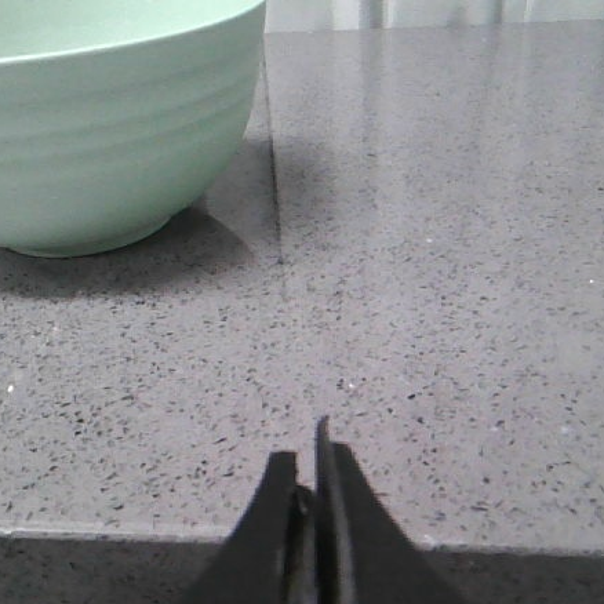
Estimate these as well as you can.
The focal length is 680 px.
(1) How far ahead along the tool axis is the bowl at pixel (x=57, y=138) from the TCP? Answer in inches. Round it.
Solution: It's 5 inches.
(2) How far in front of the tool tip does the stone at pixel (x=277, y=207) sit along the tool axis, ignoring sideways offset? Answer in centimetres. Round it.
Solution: Something like 24 centimetres.
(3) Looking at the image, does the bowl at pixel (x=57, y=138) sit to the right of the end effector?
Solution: No
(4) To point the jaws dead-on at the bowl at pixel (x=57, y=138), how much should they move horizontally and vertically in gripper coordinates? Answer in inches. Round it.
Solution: It's 3 inches left and 2 inches up.
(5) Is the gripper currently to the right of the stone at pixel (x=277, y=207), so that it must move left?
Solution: Yes
